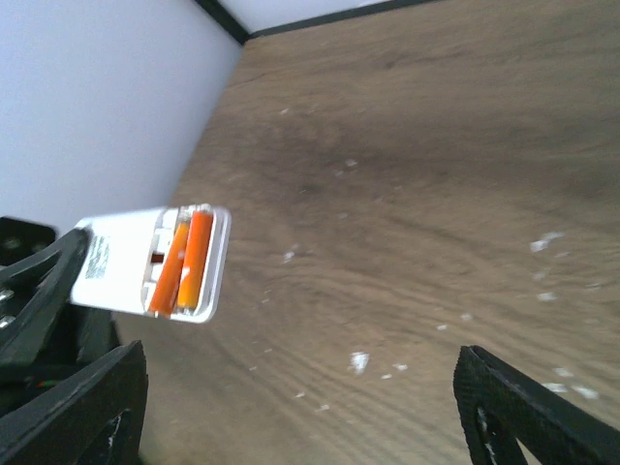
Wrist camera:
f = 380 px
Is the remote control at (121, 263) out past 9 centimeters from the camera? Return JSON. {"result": true}
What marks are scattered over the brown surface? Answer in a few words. Small pale, whitish spots
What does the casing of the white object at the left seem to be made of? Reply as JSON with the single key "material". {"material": "plastic"}
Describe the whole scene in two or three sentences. A black gripper at the left holds a white device with an open compartment containing two orange cylinders, which look like batteries. Below it is a brown, wood-grained surface with pale spots, with a light grey area beyond its edge at the upper left. Two dark, textured gripper fingers reach in from the bottom corners.
